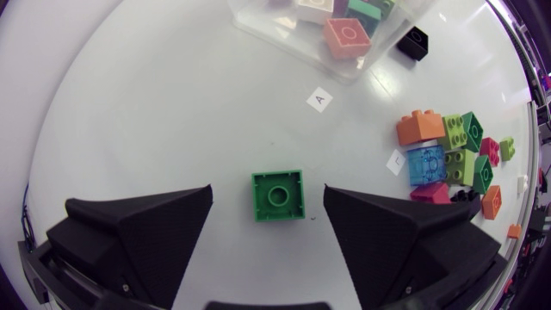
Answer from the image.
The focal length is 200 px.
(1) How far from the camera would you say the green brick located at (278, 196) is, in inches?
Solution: Estimated at 4.8 inches.
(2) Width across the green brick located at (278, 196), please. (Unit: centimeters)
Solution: That'd be about 3.1 centimeters.
